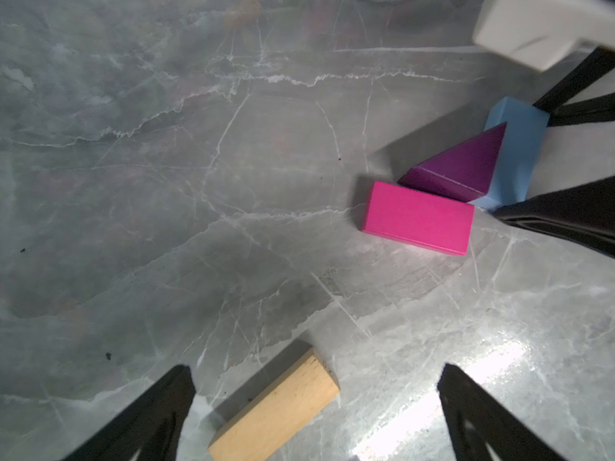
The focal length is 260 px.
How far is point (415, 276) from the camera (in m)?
0.16
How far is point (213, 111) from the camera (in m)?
0.17
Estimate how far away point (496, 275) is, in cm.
16.4
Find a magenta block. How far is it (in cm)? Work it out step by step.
Location: (418, 218)
Opposite edges: (367, 205), (470, 231)
Size in the image = √((470 - 367)² + (231 - 205)²) = 106 px
Actual size ≈ 6.2 cm
Depth = focal length × actual size / size in the image = 260 × 6.2 / 106 = 15.2 cm
